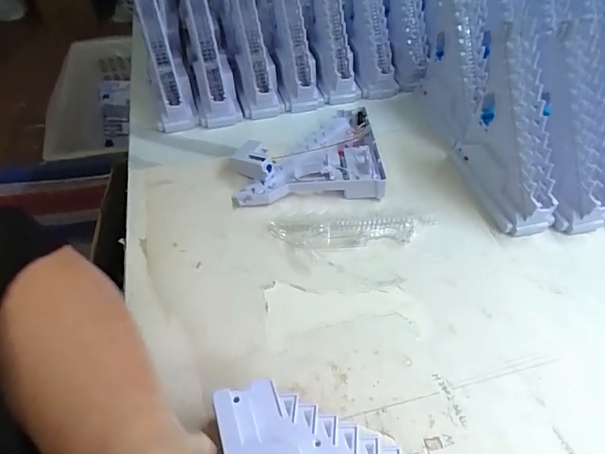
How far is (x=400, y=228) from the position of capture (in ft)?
1.403

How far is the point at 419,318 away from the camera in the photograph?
37.7 centimetres

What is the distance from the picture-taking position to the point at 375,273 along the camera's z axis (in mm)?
403

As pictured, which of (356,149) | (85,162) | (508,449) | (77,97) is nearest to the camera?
(508,449)

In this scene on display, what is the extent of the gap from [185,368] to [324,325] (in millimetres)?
119

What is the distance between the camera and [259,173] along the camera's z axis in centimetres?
46.6

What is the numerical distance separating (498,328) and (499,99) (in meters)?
0.221

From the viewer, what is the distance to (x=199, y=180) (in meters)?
0.490

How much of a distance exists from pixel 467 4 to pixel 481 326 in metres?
0.359

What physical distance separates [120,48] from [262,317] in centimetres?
119.3

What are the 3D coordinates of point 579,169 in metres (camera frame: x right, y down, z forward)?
(0.265, -0.055, 0.412)

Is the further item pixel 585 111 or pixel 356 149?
pixel 356 149

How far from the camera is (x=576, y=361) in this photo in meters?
0.347

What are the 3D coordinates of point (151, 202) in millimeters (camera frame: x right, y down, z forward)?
(-163, -26, 465)

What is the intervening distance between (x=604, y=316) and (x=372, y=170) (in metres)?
0.247

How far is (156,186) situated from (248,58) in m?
0.198

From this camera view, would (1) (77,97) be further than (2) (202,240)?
Yes

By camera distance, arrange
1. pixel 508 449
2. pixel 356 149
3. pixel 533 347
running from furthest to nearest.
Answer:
pixel 356 149
pixel 533 347
pixel 508 449

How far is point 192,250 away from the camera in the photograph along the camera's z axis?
16.57 inches

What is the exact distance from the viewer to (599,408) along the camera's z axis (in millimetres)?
325

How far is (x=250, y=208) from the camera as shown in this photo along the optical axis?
45.3 cm

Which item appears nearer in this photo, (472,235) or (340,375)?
(340,375)

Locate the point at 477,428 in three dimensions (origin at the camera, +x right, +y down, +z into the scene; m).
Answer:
(0.129, 0.149, 0.317)
